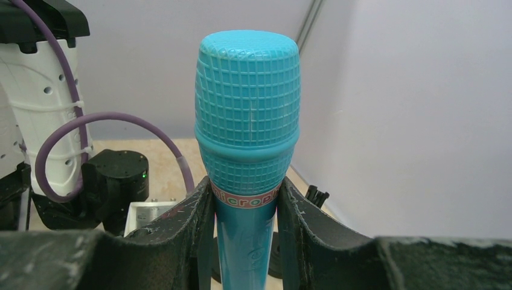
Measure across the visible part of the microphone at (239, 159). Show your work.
True span ≈ 3.7 cm
Edge pixels: (202, 158), (290, 161)
Span in the image = sqrt((290 - 202)^2 + (161 - 158)^2) = 88 px
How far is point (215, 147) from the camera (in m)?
0.099
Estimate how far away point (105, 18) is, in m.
0.589
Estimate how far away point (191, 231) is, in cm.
8.1
